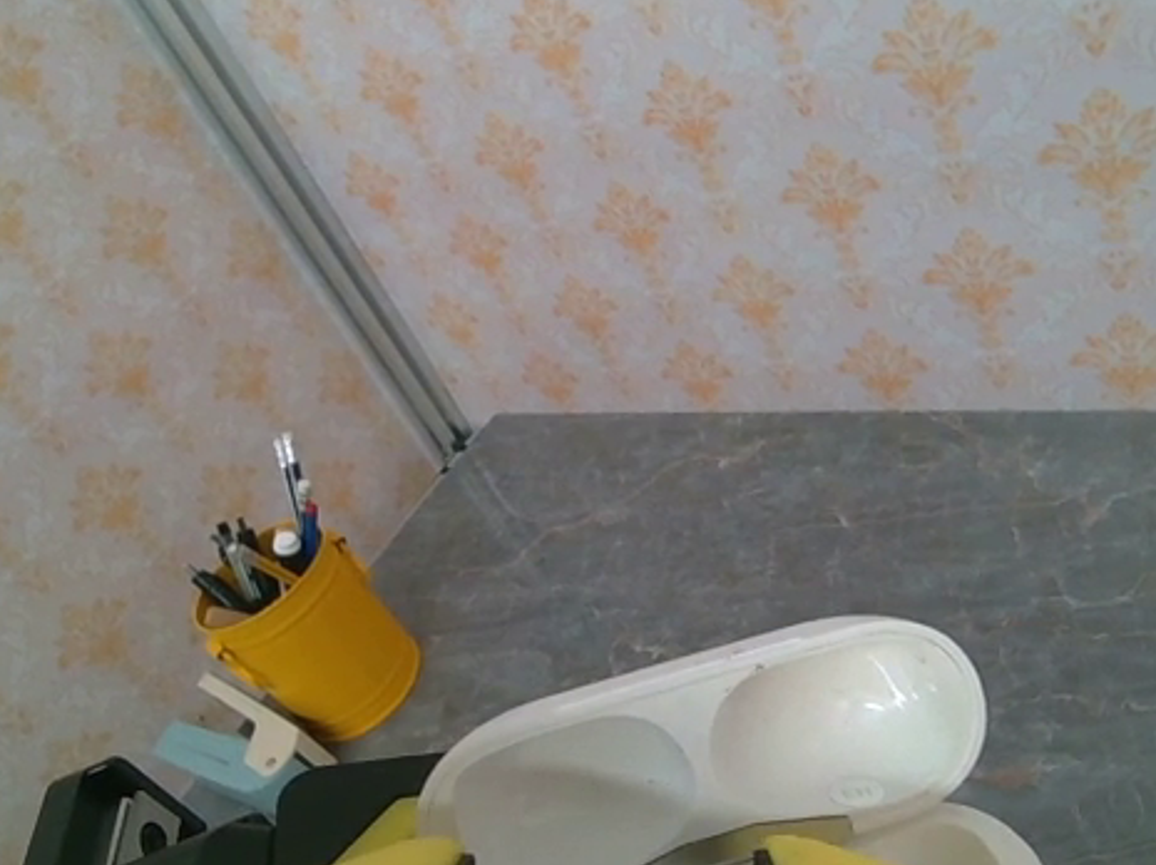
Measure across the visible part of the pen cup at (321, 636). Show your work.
Real span ≈ 9.1 cm
Opposite edges: (253, 685), (377, 597)
Span in the image = sqrt((377 - 253)^2 + (685 - 597)^2) = 152 px
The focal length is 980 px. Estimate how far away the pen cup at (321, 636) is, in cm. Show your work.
Depth = focal length * real span / span in the image = 980 * 9.1 / 152 = 58.7 cm
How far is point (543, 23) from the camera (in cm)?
56.4
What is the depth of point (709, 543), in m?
0.621
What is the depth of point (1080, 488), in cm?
52.6
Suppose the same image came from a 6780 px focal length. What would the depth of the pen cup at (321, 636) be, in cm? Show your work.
Depth = focal length * real span / span in the image = 6780 * 9.1 / 152 = 405.9 cm
